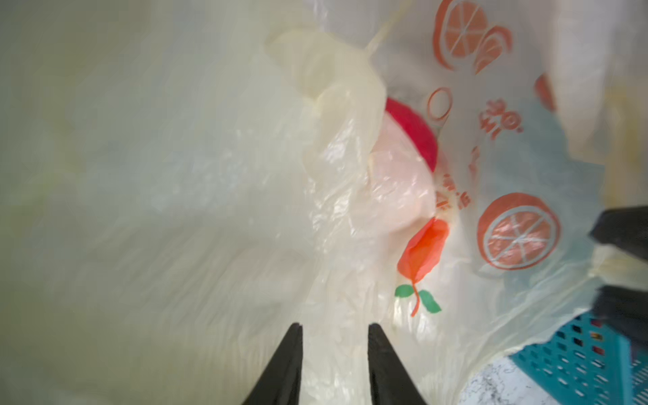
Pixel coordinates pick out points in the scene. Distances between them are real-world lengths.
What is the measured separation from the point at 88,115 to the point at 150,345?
145 millimetres

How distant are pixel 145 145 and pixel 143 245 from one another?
0.063m

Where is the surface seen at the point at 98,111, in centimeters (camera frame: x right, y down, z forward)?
(-15.1, -5.8, 14.7)

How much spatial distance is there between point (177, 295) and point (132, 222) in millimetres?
54

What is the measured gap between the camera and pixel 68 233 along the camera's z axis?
13.9 centimetres

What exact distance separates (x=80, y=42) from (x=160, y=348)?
7.61 inches

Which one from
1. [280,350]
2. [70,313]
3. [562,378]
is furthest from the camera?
[562,378]

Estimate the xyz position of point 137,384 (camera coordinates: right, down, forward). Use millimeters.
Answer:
(-126, 108, 146)

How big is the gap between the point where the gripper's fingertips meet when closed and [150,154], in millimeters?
162

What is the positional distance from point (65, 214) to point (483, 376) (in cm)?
39.6

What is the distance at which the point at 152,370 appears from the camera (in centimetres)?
14.9

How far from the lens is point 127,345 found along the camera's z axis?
14.6 cm

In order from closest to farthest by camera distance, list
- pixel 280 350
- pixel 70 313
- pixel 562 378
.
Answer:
pixel 280 350
pixel 70 313
pixel 562 378

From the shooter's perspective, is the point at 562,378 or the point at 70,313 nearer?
the point at 70,313

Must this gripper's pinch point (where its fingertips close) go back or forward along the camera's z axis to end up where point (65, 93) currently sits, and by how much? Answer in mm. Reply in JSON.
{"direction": "forward", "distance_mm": 46}

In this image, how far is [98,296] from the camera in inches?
5.59

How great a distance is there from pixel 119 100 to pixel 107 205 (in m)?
0.066

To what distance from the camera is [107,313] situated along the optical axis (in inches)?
5.63

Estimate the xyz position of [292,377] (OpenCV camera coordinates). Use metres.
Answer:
(-0.012, 0.052, 0.073)

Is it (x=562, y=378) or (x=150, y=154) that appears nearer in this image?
(x=150, y=154)

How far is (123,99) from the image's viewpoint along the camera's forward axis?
0.497 ft

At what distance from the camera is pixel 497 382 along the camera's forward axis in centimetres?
26.3

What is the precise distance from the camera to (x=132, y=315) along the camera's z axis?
0.148 meters

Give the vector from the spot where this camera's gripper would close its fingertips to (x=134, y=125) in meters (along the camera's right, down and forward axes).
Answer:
(-0.133, -0.101, 0.058)

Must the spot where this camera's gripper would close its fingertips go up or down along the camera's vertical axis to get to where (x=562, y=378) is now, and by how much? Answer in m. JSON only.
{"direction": "down", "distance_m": 0.098}

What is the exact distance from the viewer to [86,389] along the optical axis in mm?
138
